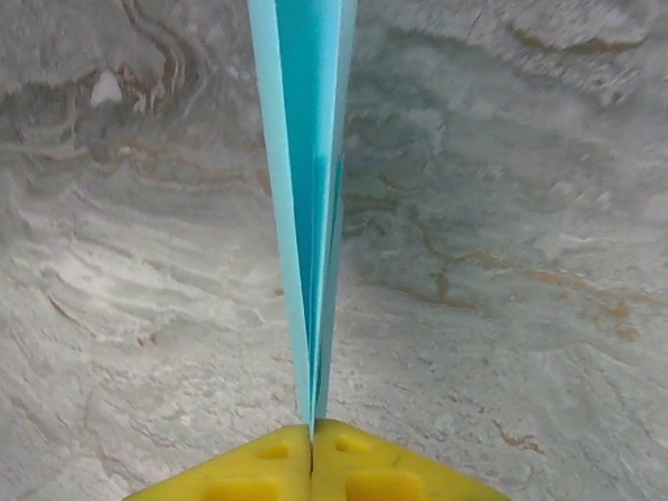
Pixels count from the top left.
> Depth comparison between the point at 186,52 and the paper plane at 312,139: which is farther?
the point at 186,52
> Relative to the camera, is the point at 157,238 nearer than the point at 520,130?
no
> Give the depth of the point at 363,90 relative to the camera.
7.5 in
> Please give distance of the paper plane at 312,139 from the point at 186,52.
6.8 in
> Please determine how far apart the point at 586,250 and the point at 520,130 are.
1.7 in
